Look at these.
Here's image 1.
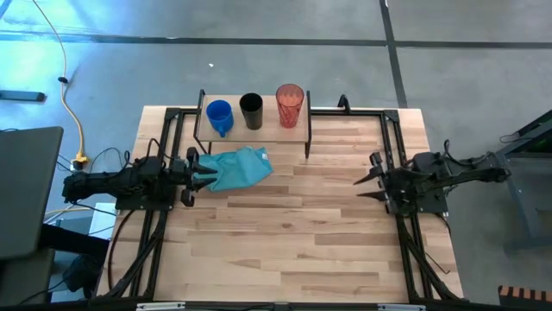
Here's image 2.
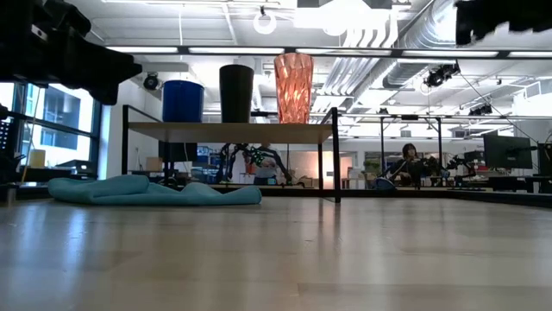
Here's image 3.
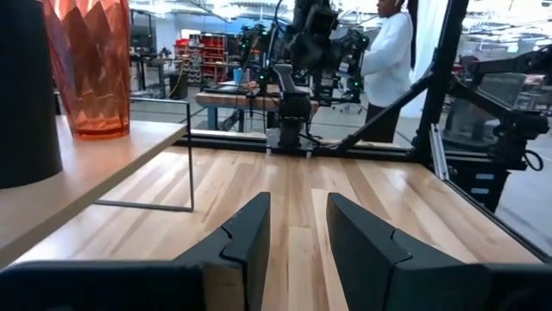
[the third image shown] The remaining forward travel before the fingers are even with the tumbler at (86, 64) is 21.5 centimeters.
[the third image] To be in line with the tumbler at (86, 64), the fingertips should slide 21.6 centimeters left.
